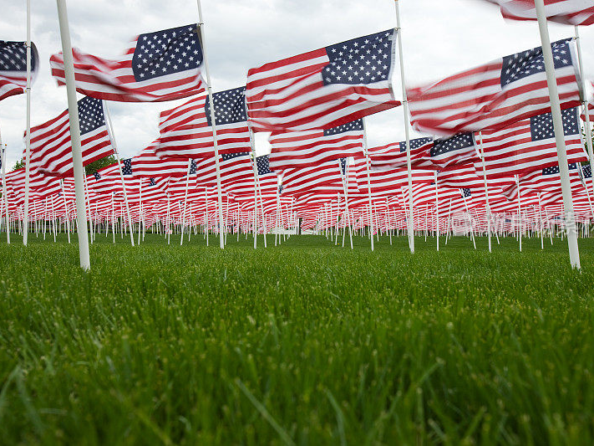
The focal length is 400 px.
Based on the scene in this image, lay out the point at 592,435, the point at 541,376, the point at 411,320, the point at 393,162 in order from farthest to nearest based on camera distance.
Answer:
the point at 393,162 → the point at 411,320 → the point at 541,376 → the point at 592,435

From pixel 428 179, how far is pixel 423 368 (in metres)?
21.6

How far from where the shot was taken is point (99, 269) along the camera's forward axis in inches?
185

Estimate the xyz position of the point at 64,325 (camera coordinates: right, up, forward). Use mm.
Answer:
(-1412, -620, 2482)

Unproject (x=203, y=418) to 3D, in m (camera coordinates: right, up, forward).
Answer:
(-0.24, -0.49, 1.03)

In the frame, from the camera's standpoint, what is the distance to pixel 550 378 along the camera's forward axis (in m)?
1.30

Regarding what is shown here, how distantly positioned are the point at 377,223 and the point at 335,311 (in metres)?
41.6

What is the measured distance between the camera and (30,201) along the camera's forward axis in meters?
41.1

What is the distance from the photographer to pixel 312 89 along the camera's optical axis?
10550mm

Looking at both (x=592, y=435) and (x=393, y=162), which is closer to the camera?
(x=592, y=435)

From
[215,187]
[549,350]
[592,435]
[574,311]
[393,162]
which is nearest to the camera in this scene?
[592,435]

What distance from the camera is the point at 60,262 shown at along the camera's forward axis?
564 centimetres

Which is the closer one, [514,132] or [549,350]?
[549,350]

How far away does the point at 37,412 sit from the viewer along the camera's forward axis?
118 centimetres

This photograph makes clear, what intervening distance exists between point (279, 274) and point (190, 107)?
35.6 ft

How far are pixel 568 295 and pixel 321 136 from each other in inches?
508

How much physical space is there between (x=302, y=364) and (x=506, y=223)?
66.5 meters

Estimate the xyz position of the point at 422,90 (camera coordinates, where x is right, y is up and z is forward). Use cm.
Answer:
(350, 368, 1125)

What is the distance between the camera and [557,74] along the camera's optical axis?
8.21 m

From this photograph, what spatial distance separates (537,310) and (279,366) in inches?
71.6

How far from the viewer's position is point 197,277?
168 inches

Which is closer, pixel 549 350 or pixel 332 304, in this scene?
pixel 549 350

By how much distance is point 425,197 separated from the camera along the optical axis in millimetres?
24210
